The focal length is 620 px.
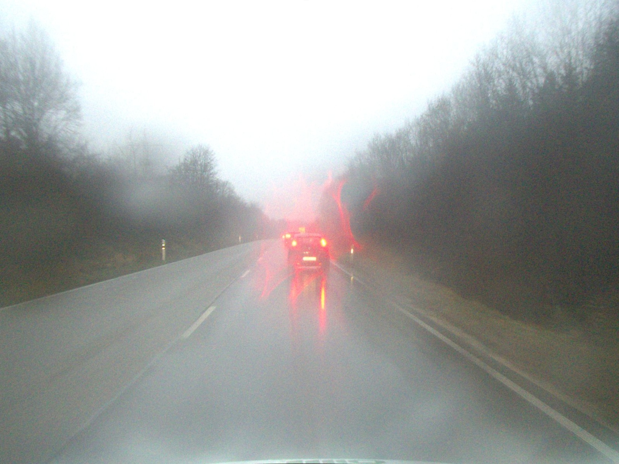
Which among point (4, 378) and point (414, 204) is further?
point (414, 204)

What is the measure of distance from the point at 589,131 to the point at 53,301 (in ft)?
45.4

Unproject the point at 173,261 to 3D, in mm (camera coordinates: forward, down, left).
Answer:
(30553, 1384, 6639)

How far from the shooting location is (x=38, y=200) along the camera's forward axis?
25.2 m

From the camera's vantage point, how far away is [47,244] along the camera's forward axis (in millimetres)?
25986

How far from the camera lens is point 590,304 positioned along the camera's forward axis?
43.2ft

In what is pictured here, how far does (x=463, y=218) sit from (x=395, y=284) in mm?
7800

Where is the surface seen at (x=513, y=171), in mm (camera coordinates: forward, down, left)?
(20828, -1917, -6769)

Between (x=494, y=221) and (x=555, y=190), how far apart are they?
2.46 metres

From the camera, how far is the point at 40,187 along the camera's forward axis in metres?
25.9

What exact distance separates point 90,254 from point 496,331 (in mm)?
22538

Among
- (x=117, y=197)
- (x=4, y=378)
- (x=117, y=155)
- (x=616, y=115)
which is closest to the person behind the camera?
(x=4, y=378)

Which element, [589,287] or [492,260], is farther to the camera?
[492,260]

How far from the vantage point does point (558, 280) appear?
1703 centimetres

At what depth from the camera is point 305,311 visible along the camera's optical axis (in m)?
23.8

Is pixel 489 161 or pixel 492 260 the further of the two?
pixel 492 260

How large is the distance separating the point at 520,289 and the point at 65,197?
20.2 metres

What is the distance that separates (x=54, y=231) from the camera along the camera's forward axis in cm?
2772

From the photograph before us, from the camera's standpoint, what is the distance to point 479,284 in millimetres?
23458

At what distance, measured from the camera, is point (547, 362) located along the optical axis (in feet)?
25.2

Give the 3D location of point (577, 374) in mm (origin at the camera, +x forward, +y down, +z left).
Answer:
(6993, 1511, -2978)

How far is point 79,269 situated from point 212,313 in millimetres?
14639

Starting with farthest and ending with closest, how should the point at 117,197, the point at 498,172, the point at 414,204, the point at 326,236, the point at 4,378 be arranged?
the point at 117,197 > the point at 414,204 > the point at 326,236 > the point at 498,172 > the point at 4,378
